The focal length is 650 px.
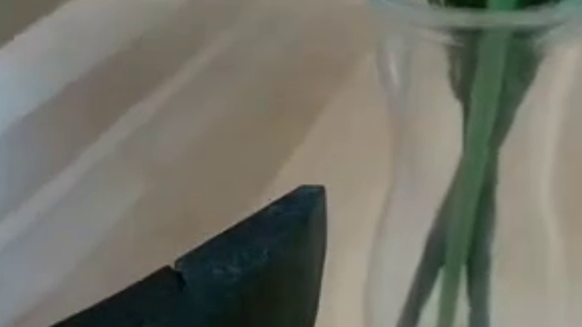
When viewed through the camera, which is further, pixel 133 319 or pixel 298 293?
pixel 298 293

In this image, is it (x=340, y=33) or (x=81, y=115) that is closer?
(x=81, y=115)

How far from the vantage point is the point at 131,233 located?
0.276m

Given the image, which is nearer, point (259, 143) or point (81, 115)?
point (259, 143)

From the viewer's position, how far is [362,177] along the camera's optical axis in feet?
0.937

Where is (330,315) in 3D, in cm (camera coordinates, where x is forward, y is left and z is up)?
(23.3, -1.5, -5.3)

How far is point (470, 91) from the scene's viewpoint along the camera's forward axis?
4.23 inches

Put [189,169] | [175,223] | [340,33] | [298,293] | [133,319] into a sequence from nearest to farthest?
[133,319]
[298,293]
[175,223]
[189,169]
[340,33]

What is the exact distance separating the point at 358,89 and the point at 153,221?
122 mm

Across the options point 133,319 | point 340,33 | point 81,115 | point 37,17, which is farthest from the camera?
point 340,33

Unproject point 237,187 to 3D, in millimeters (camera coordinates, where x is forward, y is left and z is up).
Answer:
(290, 21, -10)

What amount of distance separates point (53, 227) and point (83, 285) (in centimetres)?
3.8

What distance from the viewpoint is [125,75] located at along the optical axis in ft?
1.213

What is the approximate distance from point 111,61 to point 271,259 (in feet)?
1.063

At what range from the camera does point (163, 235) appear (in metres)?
0.273

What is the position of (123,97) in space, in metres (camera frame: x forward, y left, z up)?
(0.354, 0.085, 0.035)

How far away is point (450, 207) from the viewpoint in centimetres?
12.7

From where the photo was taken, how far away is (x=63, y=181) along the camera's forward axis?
307 mm

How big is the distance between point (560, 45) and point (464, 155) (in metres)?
0.027

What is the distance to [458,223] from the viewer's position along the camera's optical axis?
0.422ft

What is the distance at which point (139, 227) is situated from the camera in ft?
0.915

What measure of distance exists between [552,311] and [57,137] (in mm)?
240
